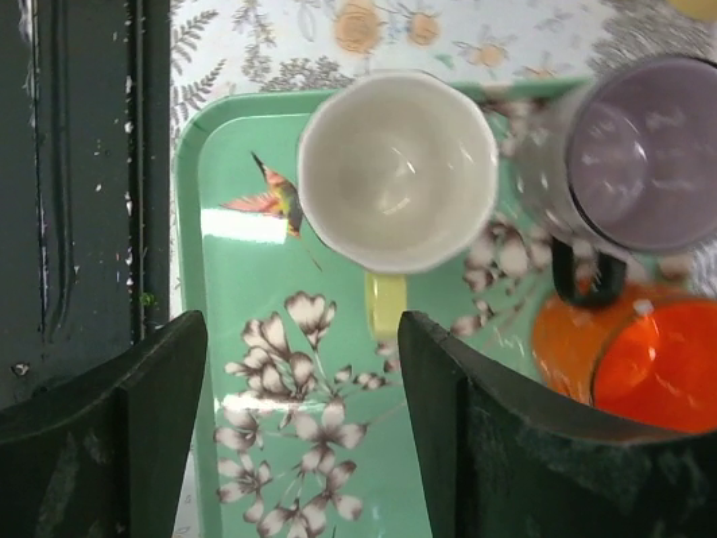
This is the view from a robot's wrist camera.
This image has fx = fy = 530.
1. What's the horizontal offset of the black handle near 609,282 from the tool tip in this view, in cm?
About 15.0 centimetres right.
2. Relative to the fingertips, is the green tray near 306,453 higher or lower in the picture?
In the picture, the green tray near 306,453 appears lower than the fingertips.
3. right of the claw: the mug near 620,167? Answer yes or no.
Yes
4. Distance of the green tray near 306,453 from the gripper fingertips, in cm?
The green tray near 306,453 is 23.3 centimetres away.
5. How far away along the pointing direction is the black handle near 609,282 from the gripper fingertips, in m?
It's 0.073 metres.
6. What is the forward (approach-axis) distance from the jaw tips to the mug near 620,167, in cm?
About 15.9 centimetres, forward only.
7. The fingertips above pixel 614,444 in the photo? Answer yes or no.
Yes.
